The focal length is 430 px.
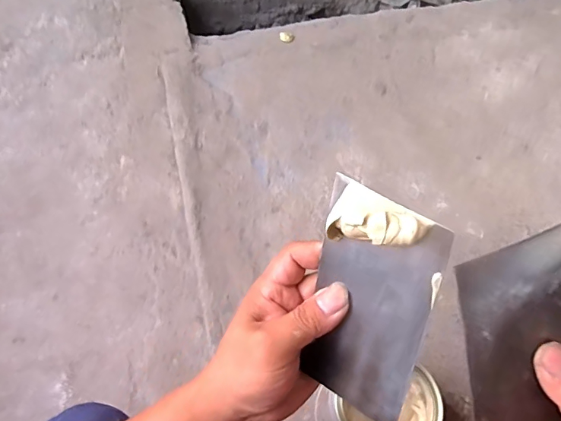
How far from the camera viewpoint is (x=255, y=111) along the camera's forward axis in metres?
1.116

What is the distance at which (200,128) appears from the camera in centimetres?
108.5

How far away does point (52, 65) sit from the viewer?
4.121 feet

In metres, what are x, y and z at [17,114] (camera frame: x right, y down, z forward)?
(-0.754, -0.275, 1.207)

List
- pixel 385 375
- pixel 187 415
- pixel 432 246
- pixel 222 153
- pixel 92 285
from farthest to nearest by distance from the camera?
pixel 222 153
pixel 92 285
pixel 187 415
pixel 385 375
pixel 432 246

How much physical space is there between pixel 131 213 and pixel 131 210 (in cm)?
1.1

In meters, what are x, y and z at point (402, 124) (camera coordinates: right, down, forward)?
(0.291, -0.206, 1.064)

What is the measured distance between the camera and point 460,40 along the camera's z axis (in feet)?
3.990

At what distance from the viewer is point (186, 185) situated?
3.327 feet

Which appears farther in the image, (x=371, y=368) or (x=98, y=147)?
(x=98, y=147)

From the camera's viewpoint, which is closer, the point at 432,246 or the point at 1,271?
the point at 432,246

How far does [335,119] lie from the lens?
43.22 inches

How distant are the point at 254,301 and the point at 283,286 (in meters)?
0.021

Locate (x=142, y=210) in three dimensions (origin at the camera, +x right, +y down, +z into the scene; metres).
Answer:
(-0.326, -0.001, 1.000)

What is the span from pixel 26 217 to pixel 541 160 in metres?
1.227

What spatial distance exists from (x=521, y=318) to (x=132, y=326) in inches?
31.36

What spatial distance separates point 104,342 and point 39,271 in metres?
0.220

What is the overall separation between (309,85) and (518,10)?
63.1cm

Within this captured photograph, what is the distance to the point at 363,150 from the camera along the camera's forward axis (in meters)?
1.047

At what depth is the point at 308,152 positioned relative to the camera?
1.070 m

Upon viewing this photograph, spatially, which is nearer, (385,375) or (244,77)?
(385,375)

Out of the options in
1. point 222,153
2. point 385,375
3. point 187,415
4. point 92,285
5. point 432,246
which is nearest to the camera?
point 432,246

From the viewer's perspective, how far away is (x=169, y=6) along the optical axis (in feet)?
4.212
